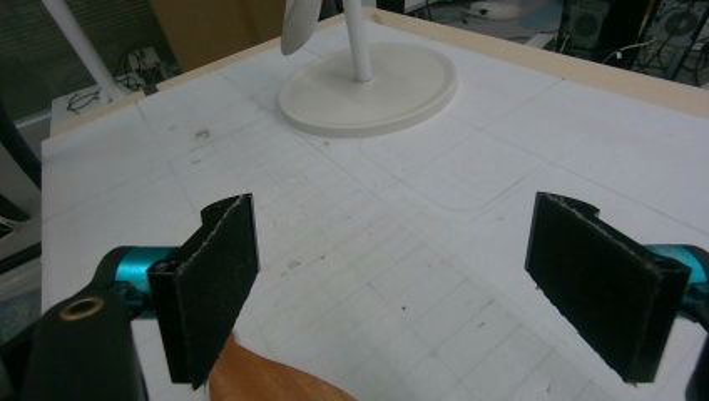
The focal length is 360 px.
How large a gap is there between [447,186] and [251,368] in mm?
188

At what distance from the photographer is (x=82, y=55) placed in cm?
194.3

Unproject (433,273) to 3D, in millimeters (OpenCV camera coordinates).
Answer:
(51, 46, 231)

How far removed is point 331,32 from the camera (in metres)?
0.601

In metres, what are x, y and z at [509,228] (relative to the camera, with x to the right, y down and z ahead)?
(0.106, 0.019, 0.248)

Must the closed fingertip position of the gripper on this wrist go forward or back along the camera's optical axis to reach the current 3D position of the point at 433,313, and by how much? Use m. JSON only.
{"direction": "forward", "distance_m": 0.099}

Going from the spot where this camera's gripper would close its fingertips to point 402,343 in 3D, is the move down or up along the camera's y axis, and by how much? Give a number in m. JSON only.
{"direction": "down", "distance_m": 0.071}

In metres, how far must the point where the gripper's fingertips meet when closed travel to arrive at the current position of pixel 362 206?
0.174

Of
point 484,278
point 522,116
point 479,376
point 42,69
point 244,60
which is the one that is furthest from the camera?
point 42,69

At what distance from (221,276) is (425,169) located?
24.8 centimetres

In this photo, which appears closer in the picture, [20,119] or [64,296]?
[64,296]

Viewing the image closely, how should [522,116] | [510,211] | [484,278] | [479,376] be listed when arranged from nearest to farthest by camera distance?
1. [479,376]
2. [484,278]
3. [510,211]
4. [522,116]

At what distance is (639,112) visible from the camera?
319mm

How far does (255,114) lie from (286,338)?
29.1 cm

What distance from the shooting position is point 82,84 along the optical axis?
232.8cm

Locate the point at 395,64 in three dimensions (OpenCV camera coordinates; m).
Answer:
(0.050, -0.164, 0.437)

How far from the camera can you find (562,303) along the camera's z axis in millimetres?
86

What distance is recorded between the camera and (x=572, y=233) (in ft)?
0.266

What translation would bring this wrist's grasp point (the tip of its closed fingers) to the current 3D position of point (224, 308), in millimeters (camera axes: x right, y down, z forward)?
(-38, 16, -32)

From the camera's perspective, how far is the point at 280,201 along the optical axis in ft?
1.003

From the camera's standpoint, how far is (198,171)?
0.357m

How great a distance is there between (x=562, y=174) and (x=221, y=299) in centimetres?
27.8

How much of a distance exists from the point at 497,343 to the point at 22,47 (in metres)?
2.959

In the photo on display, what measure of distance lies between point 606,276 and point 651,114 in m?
0.333

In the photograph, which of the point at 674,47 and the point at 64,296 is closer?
the point at 64,296

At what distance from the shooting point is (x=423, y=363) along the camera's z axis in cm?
19.1

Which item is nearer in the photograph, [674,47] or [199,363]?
[199,363]
